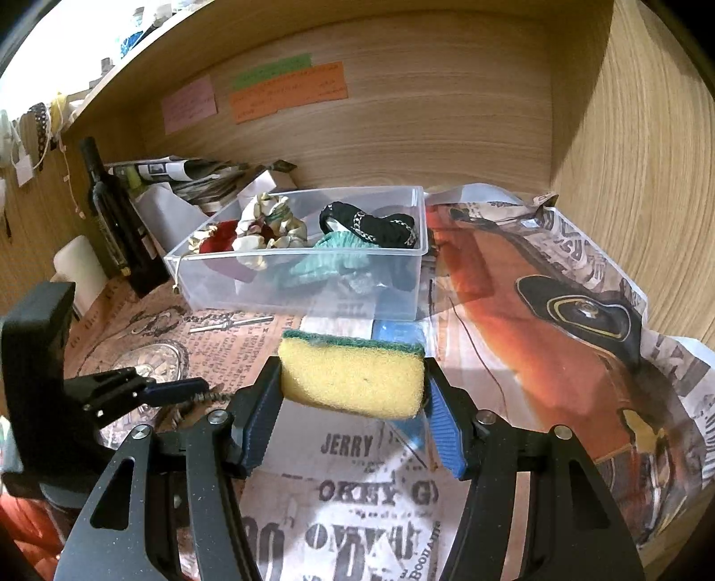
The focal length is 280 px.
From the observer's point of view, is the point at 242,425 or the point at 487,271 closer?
the point at 242,425

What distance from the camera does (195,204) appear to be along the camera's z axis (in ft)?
1.240

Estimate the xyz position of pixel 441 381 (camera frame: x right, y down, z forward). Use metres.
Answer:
(0.033, 0.031, 0.094)

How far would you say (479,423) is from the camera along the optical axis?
0.071m

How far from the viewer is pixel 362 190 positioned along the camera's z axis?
1.052 feet

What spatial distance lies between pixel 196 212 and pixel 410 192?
0.316 metres

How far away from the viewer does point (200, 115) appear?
381mm

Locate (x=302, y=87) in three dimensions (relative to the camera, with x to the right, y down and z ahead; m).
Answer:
(-0.074, -0.325, 0.335)

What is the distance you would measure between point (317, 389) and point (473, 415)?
0.057 m

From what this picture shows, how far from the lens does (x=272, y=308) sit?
260 millimetres

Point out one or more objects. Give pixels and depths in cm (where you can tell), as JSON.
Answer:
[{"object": "red cloth", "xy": [221, 235], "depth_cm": 26.8}, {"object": "dark bottle", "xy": [117, 219]}, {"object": "worktop", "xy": [250, 340], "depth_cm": 24.3}, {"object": "clear plastic bin", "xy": [313, 295]}, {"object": "cream scrunchie", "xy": [271, 224], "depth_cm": 27.2}, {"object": "newspaper sheet", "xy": [559, 277], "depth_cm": 24.5}]

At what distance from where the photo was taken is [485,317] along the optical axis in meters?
0.220

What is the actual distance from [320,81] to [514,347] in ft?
1.407

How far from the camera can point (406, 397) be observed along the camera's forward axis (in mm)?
92

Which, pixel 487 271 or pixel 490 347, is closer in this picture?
pixel 490 347

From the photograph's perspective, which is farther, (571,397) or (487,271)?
(487,271)

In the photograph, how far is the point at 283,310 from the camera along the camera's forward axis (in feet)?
0.850

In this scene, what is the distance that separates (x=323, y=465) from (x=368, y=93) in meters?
0.443
